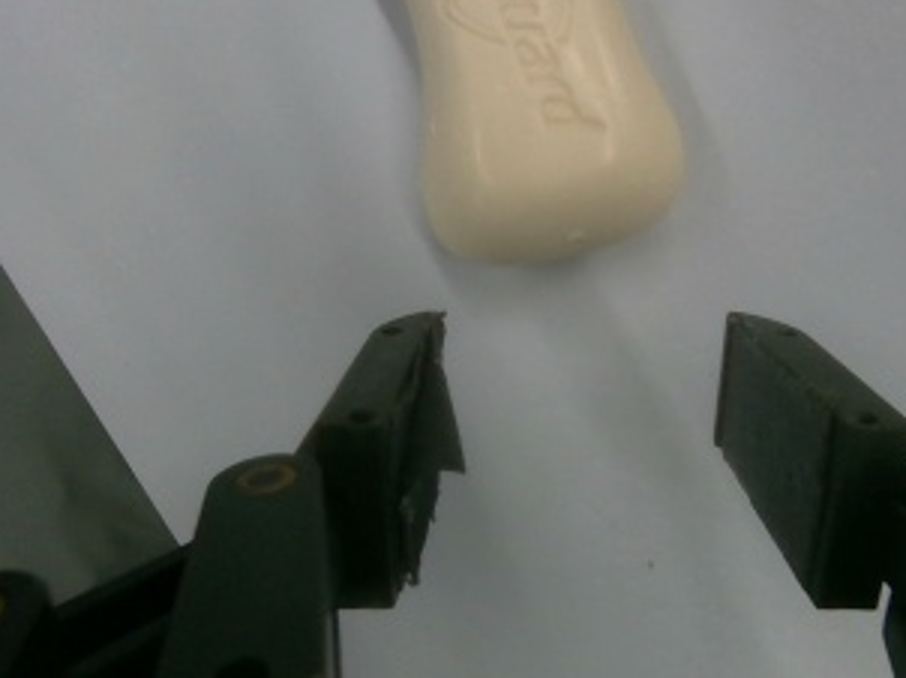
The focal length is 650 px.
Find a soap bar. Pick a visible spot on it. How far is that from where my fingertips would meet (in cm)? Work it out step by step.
Where the fingertips would meet: at (572, 367), depth: about 11.2 cm
Soap bar: at (547, 100), depth: about 11.8 cm
Forward = object depth - fingertip depth = 11.8 - 11.2 = 0.6 cm
Right of the fingertips: about -0.4 cm
Down from the fingertips: about -4.8 cm
Total distance = sqrt(forward^2 + right^2 + down^2) = sqrt(0.6^2 + (-0.4)^2 + (-4.8)^2) = 4.9 cm
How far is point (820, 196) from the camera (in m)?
0.147
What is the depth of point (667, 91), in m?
0.145
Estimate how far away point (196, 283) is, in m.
0.154
